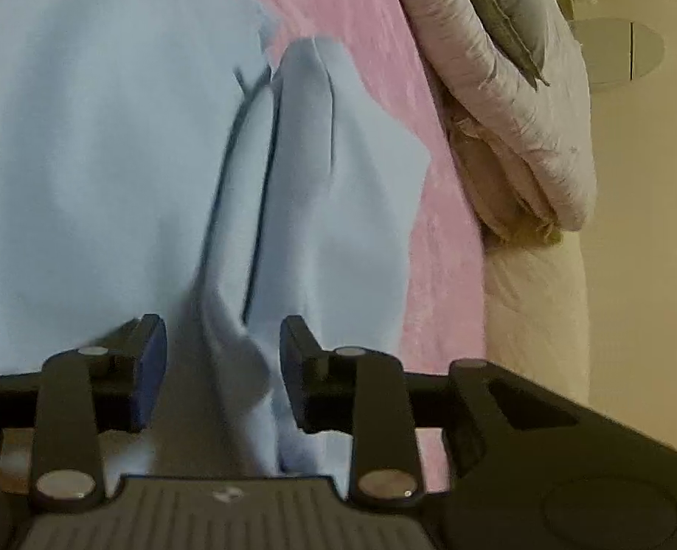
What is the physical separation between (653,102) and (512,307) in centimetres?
95.7

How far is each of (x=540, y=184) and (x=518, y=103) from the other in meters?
0.246

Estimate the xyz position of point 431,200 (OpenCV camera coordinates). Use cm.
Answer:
(14.5, -11.1, 83.2)

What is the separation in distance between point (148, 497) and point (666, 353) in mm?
1557

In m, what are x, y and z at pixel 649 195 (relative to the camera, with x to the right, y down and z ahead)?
(0.953, -0.202, 1.457)

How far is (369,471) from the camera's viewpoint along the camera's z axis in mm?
69

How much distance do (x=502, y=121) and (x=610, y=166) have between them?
763mm

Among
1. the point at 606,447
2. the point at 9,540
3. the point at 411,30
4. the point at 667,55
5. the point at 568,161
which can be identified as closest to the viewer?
the point at 9,540

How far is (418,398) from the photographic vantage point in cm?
10.0

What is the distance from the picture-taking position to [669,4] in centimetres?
170.9

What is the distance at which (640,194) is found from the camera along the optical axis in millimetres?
1466

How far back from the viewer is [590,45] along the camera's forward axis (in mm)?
1720

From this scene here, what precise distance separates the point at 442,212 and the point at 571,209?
46.4 cm

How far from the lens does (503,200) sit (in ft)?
4.019

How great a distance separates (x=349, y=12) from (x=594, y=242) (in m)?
1.189

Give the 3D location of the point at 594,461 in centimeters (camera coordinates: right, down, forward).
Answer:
(3.6, 2.6, 6.7)

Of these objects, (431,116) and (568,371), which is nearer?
(431,116)

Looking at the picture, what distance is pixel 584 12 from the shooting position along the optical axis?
1.851 meters

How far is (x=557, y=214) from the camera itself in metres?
1.210

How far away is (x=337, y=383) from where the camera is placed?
10.5 cm

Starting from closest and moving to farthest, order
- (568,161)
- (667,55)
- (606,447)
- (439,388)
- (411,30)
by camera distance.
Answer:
(606,447) → (439,388) → (411,30) → (568,161) → (667,55)

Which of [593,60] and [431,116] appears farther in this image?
[593,60]

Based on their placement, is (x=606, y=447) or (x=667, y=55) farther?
(x=667, y=55)
